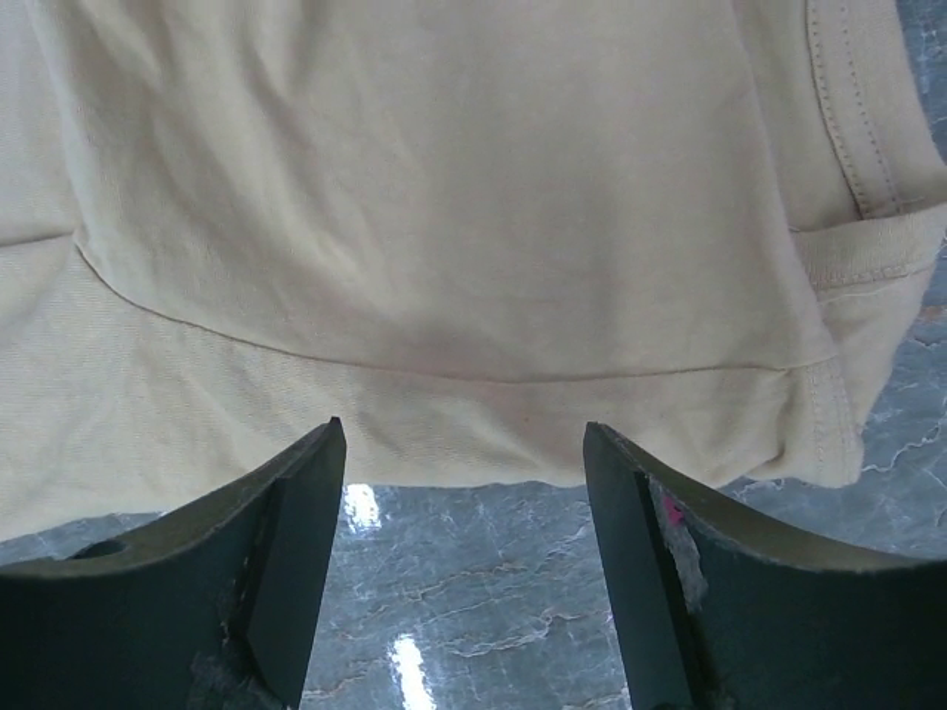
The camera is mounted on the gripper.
Depth-wise, along the approach, the tan cloth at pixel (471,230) lies in front of the fingers by 59 mm.
